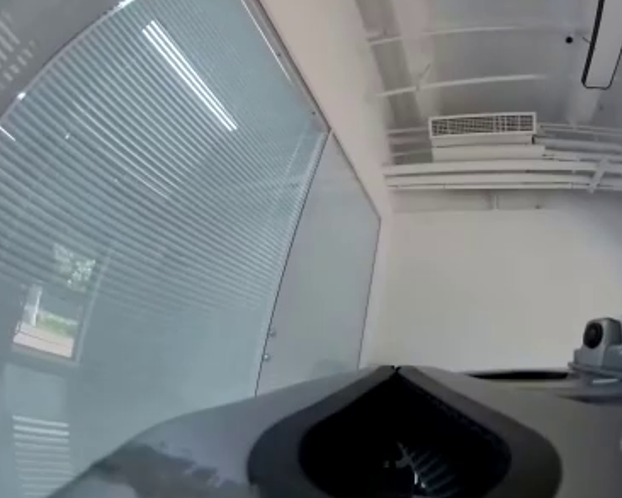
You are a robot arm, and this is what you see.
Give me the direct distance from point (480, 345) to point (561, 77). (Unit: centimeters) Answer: Looks like 243.1cm.
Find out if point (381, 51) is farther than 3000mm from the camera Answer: no
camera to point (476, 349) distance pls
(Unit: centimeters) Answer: 171.9cm from the camera.
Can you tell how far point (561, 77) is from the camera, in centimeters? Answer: It's about 117.5cm away.
